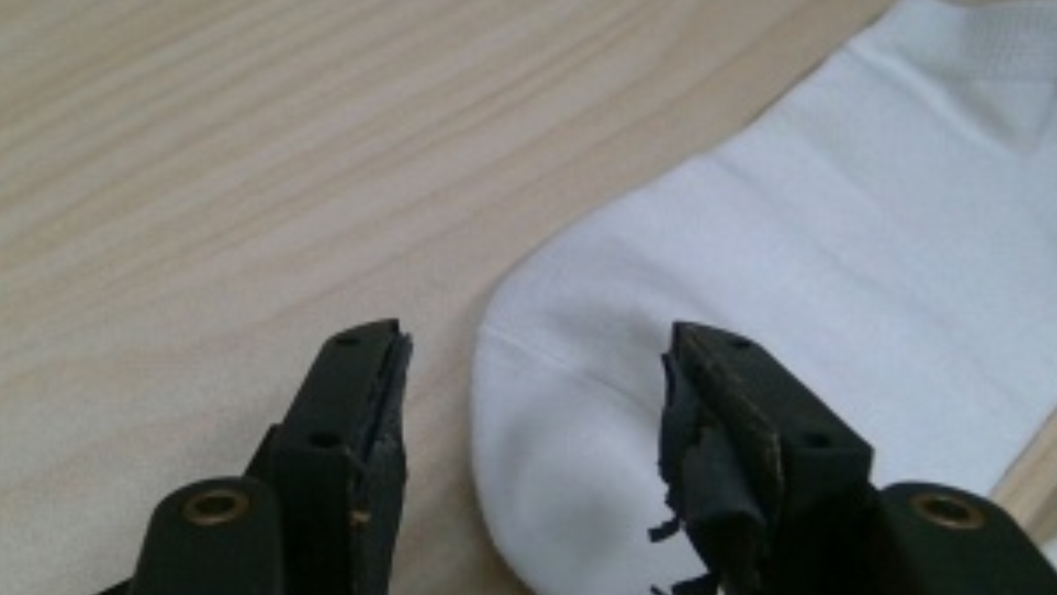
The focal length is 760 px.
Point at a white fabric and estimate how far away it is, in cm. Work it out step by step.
Position in the image: (943, 225)
Endpoints: (754, 123), (997, 478)
Apparent span = sqrt((997 - 754)^2 + (478 - 123)^2) = 430 px
True span: about 8.5 cm
Distance from the camera = focal length * true span / apparent span = 760 * 8.5 / 430 = 15.0 cm
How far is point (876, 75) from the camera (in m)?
0.18
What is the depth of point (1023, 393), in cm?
14.4
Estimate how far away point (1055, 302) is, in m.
0.15
